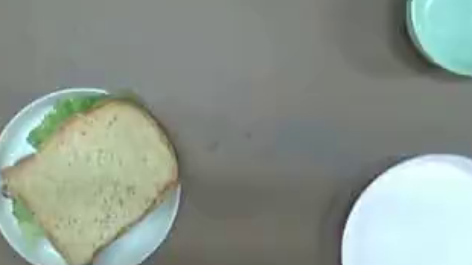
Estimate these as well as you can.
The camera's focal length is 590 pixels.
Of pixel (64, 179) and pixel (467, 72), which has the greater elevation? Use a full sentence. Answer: Of pixel (64, 179) and pixel (467, 72), pixel (64, 179) is higher.
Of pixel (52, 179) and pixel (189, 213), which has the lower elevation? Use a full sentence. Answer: Of pixel (52, 179) and pixel (189, 213), pixel (189, 213) is lower.
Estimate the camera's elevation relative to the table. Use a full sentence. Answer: The camera is 57.8 centimetres above the table.
